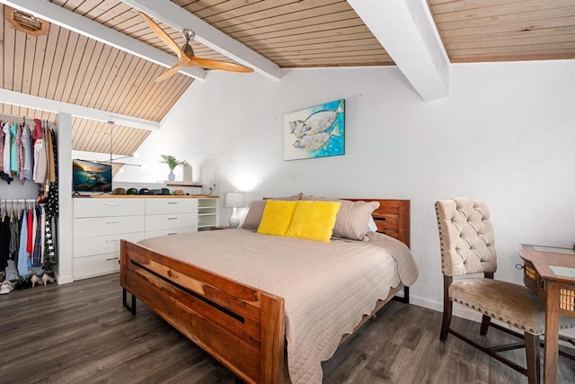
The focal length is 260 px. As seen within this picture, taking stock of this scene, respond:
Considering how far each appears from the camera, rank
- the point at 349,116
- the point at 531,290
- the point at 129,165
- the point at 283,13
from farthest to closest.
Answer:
the point at 129,165 > the point at 349,116 > the point at 283,13 > the point at 531,290

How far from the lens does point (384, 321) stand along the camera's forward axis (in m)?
2.21

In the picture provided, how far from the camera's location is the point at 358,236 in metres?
2.35

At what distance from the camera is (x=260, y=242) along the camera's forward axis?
7.53 feet

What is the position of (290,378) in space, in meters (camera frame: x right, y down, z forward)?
(0.01, 0.79, 1.10)

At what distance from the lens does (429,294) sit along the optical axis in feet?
8.23

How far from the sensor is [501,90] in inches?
85.6

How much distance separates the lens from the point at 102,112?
5004mm

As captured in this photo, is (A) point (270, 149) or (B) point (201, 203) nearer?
(A) point (270, 149)

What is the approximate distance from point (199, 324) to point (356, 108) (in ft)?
8.63

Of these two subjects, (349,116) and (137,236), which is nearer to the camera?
(349,116)

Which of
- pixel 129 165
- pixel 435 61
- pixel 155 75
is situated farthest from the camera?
pixel 129 165

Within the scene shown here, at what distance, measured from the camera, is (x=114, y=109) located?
5090mm

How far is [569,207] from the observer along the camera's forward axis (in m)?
1.92

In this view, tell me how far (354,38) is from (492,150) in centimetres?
160

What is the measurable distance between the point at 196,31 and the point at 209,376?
9.88 feet

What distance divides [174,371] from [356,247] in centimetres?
150

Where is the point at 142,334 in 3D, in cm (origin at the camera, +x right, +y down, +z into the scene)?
(-110, 108, 196)

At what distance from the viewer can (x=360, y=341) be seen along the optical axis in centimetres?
190

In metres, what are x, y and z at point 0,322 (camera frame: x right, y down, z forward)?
(-2.35, 1.07, 2.12)

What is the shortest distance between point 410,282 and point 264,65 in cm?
312

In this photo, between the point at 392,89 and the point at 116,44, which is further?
the point at 116,44

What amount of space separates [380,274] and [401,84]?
1.95 meters
